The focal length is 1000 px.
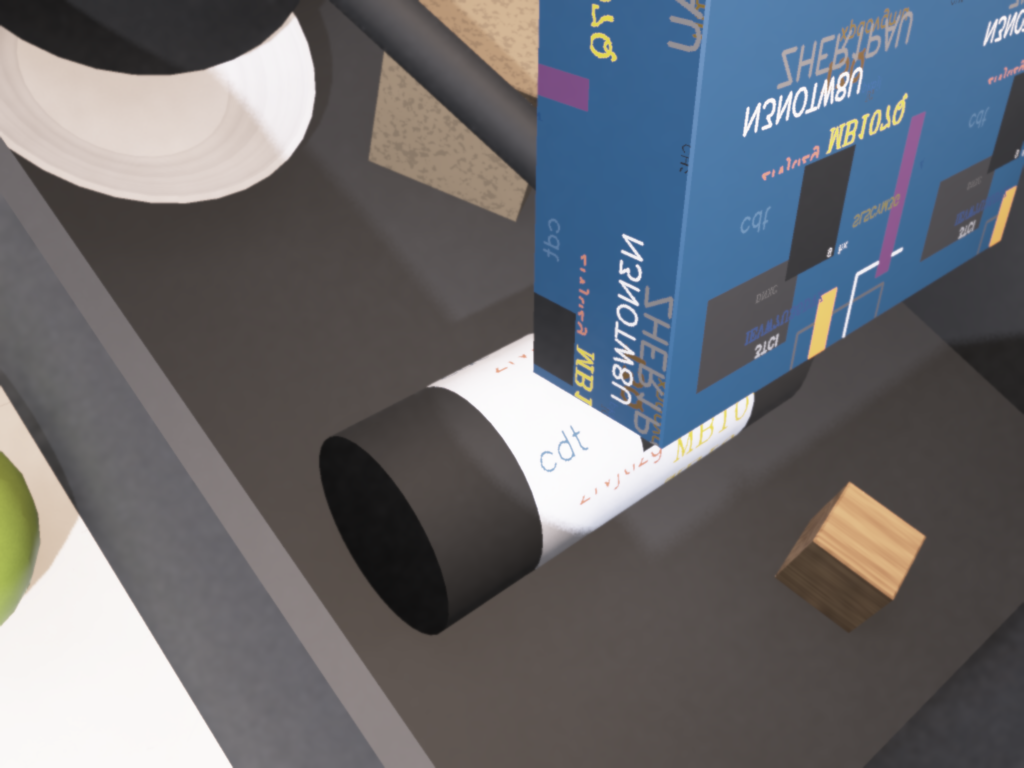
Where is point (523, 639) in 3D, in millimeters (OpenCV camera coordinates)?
(4, 95, 369)

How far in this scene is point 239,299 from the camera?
1.404ft

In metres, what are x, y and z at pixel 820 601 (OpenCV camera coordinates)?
(0.123, 0.087, 0.399)

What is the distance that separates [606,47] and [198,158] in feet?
0.801

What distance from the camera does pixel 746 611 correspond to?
39.7 cm

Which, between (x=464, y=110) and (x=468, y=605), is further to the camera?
(x=464, y=110)

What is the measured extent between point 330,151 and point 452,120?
71 mm

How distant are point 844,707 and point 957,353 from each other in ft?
0.701

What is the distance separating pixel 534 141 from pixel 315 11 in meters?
0.263

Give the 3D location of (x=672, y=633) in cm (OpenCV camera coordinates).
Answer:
(6.2, 9.6, 38.4)

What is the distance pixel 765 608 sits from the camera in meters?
0.399

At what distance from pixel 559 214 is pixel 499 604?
6.19 inches

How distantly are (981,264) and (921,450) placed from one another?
0.313ft

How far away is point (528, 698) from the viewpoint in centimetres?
35.7

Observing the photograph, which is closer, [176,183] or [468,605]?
[468,605]

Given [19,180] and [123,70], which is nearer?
[19,180]

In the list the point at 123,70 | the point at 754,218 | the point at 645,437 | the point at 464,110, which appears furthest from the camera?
the point at 123,70

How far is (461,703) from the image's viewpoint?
0.350 m

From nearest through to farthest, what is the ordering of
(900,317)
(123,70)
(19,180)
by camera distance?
(19,180), (123,70), (900,317)

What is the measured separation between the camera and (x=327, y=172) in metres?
0.483

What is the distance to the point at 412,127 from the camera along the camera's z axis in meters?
0.468

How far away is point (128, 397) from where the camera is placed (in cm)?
20.9

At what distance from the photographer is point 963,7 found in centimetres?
31.0
